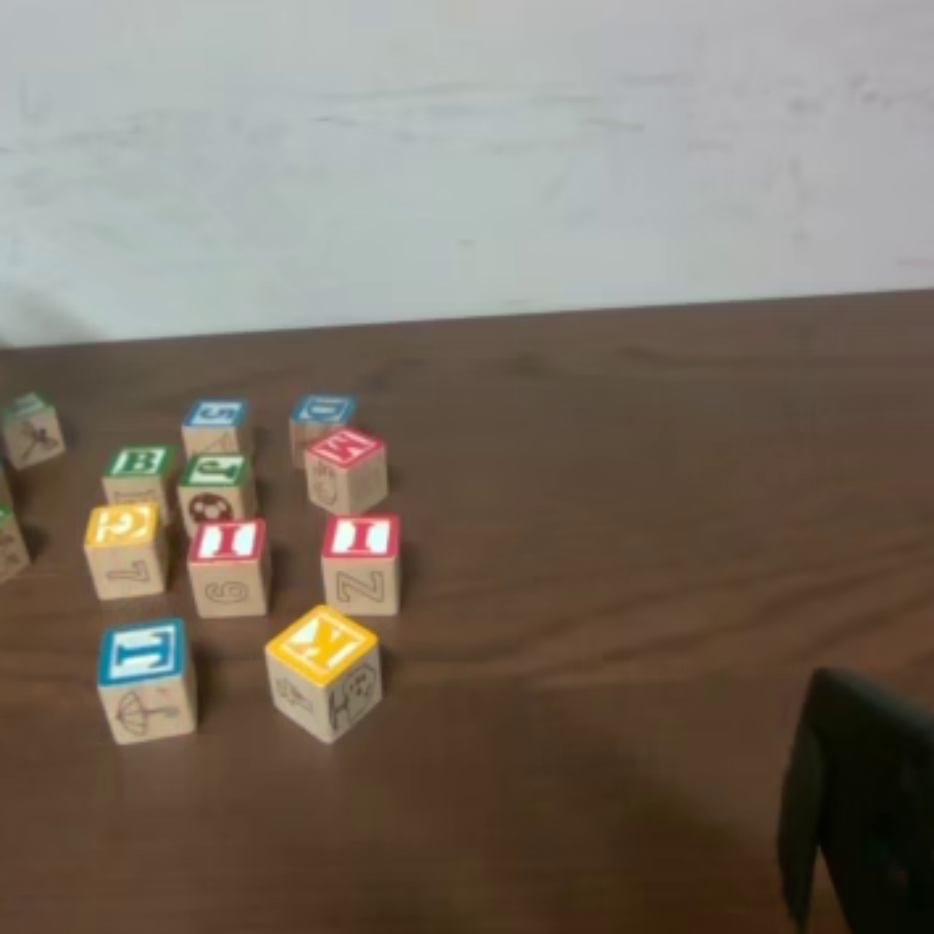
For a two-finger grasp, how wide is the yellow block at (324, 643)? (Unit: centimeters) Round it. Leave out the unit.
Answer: 3
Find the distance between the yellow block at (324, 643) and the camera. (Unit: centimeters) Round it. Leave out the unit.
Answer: 30
